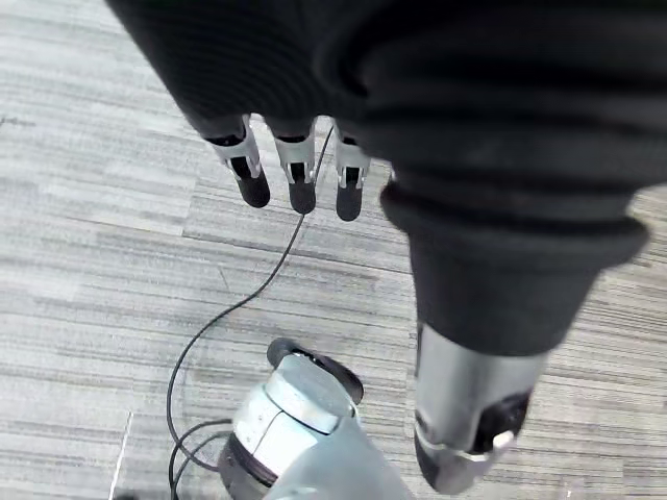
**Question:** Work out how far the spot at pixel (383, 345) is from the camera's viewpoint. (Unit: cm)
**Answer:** 60.8 centimetres

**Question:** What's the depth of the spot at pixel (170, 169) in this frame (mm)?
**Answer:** 626 millimetres

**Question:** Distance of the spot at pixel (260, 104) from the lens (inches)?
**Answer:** 2.7 inches

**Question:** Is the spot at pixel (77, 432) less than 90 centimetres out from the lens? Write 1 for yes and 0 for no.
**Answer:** 1

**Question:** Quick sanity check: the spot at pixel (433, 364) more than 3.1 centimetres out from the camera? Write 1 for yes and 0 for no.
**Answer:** 1

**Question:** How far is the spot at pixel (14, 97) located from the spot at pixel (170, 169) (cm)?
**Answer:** 34.0 centimetres

